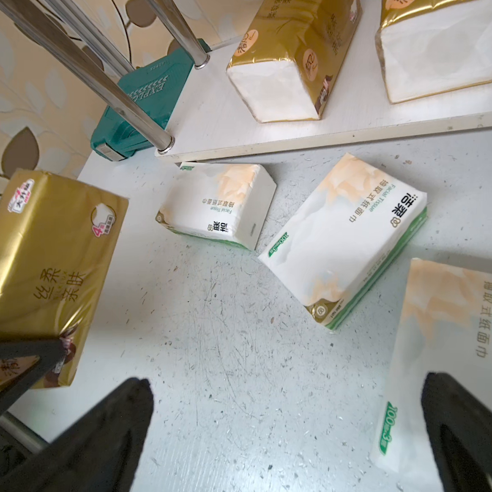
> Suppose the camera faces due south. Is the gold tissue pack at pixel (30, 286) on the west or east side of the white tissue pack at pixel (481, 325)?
East
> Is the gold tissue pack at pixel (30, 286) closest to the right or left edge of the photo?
Left
